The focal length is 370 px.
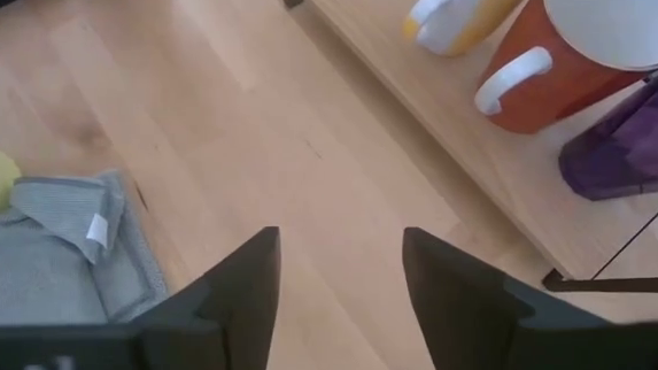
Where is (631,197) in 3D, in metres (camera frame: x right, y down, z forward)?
(0.266, 0.011, 0.336)

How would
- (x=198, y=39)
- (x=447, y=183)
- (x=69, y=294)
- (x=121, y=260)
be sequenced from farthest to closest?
1. (x=198, y=39)
2. (x=447, y=183)
3. (x=121, y=260)
4. (x=69, y=294)

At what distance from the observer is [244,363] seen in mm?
67

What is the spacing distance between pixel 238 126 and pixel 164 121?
0.251 feet

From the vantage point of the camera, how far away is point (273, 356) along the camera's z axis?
1.048 ft

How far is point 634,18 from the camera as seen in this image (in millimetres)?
240

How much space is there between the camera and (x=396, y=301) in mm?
340

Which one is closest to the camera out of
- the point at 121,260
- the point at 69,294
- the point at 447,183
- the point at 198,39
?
the point at 69,294

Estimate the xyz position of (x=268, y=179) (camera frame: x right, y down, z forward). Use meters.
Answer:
(-0.061, -0.005, 0.365)

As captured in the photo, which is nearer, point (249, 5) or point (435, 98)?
point (435, 98)

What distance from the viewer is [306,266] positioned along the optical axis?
34.4cm

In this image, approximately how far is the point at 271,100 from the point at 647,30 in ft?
0.983

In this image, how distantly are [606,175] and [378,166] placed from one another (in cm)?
18.6

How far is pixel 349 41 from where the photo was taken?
366 millimetres

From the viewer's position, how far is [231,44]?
0.406m

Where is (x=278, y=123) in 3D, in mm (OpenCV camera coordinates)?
(-53, -64, 383)

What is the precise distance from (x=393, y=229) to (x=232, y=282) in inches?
11.88

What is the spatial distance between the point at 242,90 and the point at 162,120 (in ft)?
0.291

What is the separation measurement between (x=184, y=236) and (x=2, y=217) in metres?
0.152

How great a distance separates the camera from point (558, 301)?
0.213 ft

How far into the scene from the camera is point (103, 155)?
1.183 feet

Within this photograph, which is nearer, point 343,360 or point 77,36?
point 343,360

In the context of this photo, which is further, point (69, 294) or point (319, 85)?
point (319, 85)
